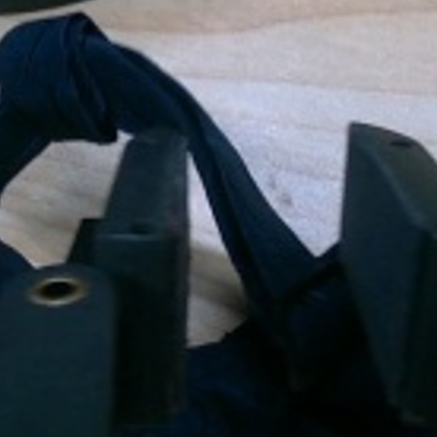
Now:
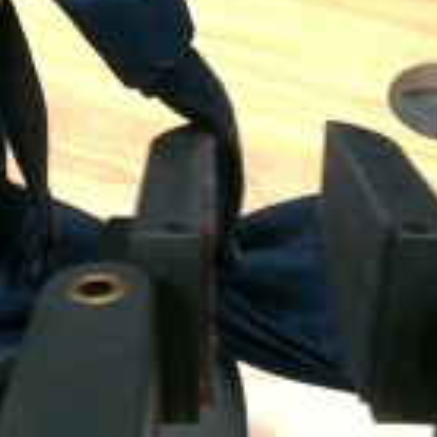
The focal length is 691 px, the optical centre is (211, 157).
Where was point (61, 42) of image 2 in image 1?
out of view
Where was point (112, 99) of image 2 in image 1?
out of view
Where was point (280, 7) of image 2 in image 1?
out of view
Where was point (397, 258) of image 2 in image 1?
on the gripper
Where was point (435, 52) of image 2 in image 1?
out of view
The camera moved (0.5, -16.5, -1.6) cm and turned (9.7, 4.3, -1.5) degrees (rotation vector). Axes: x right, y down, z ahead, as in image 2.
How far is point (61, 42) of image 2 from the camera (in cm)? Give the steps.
Same point in image 1: out of view, so can't triangulate
Depth ≈ 36.0 cm
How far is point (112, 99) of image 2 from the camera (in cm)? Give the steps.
Same point in image 1: out of view, so can't triangulate
Depth ≈ 33.1 cm
